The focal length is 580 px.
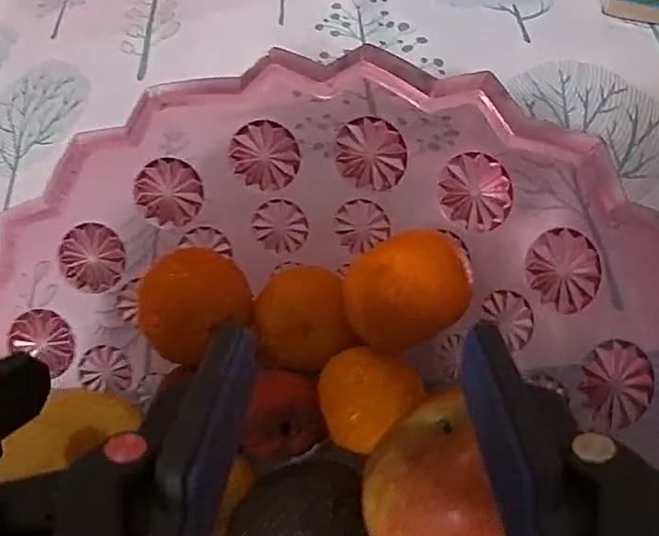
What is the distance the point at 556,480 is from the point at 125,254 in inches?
7.73

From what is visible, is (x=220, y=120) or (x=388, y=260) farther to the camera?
(x=220, y=120)

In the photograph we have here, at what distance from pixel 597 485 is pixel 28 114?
372mm

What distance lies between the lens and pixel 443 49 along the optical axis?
278 mm

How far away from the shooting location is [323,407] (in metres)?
0.20

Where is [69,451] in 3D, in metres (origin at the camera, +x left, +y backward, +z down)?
(0.081, -0.160, 0.059)

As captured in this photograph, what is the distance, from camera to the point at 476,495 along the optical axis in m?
0.13

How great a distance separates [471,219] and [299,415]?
0.09m

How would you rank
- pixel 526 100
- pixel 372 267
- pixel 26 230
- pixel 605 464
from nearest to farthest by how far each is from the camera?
pixel 605 464 < pixel 372 267 < pixel 26 230 < pixel 526 100

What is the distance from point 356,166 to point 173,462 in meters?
0.16

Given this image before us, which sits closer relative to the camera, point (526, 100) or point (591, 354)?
point (591, 354)

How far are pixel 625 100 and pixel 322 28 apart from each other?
0.17m

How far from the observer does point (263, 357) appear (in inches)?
8.33

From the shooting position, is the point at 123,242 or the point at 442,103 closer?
the point at 442,103

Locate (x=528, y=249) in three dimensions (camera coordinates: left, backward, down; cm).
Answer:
(-7.0, -19.2, -0.5)

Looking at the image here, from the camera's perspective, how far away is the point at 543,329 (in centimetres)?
19.0

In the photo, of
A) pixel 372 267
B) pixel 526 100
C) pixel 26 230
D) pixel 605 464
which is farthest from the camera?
pixel 526 100

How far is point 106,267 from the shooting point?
0.23 metres

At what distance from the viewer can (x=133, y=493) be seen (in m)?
0.08

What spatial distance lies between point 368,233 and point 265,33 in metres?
0.15

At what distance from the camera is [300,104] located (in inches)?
8.37

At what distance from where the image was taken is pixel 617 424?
163mm

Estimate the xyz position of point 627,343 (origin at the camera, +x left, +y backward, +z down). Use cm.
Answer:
(-9.5, -16.4, 2.7)
